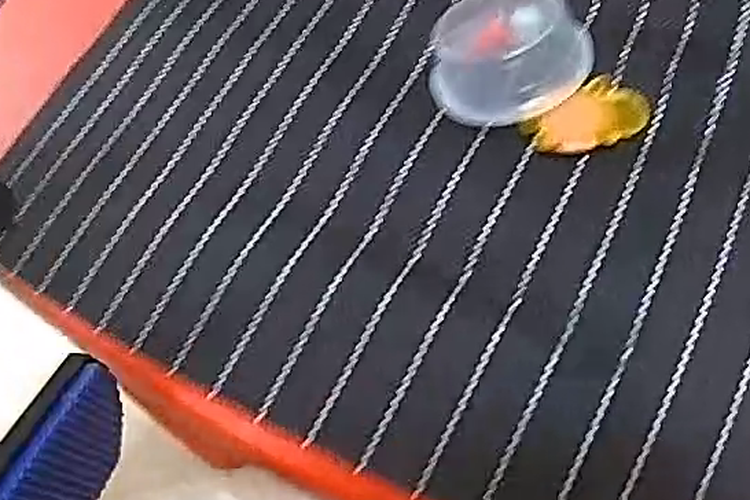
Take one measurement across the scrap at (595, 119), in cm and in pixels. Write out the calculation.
Real size ~ 4.1 cm
Endpoints: (542, 153), (639, 92)
Size in pixels = sqrt((639 - 542)**2 + (153 - 92)**2) = 115 px
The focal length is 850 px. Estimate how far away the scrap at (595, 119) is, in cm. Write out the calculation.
Depth = focal length * real size / size in pixels = 850 * 4.1 / 115 = 30.3 cm
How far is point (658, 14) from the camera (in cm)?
32.5
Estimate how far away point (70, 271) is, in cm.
31.3
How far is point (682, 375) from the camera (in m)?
0.239
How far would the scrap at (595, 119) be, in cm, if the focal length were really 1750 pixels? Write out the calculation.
Depth = focal length * real size / size in pixels = 1750 * 4.1 / 115 = 62.4 cm
